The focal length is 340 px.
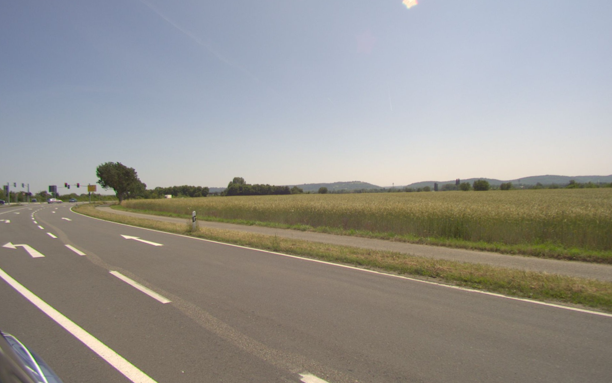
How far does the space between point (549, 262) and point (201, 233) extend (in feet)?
41.6

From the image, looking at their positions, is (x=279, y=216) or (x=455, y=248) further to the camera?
(x=279, y=216)

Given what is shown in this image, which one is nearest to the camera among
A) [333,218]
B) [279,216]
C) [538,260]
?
[538,260]

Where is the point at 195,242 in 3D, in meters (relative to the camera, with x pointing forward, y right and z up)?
(12.26, -4.01, -1.81)

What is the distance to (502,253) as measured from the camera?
32.7 feet

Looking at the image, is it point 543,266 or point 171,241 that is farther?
point 171,241

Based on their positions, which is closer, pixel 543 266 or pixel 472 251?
pixel 543 266

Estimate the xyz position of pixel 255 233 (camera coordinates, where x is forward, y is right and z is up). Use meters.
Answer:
(16.26, -2.42, -1.96)

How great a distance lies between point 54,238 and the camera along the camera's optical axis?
14093mm

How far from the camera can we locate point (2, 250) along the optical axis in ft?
34.9

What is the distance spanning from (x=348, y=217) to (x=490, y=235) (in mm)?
6861

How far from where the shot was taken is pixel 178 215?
29564 millimetres

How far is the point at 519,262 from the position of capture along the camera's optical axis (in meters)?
8.49

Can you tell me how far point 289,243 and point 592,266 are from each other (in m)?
7.95

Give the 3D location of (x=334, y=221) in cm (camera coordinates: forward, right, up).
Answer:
(1774, 152, -151)

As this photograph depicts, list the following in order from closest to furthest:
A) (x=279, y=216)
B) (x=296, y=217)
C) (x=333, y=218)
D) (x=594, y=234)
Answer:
(x=594, y=234), (x=333, y=218), (x=296, y=217), (x=279, y=216)

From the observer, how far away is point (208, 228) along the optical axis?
1832cm

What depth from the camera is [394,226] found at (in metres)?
15.0

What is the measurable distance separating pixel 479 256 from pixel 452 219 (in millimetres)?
4147

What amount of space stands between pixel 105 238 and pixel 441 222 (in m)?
13.8

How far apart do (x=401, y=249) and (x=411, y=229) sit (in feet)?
12.8

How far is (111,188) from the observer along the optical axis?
75.8 m

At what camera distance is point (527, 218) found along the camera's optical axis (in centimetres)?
1188
